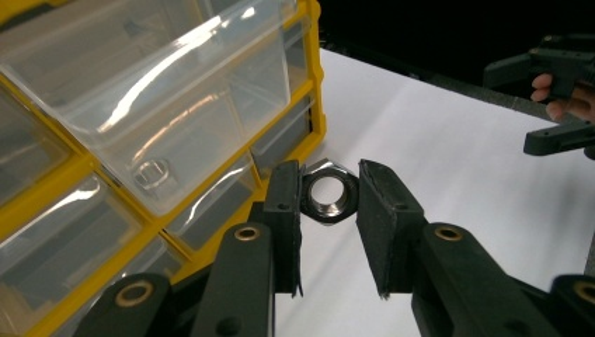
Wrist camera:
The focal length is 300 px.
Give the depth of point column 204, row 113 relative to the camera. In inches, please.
5.9 in
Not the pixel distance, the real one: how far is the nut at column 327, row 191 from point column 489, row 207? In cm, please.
20.1 cm
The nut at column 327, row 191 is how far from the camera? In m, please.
0.411 m
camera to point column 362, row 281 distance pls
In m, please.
0.336 m
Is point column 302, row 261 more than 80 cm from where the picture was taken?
no
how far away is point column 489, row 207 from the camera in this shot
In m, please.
0.374 m
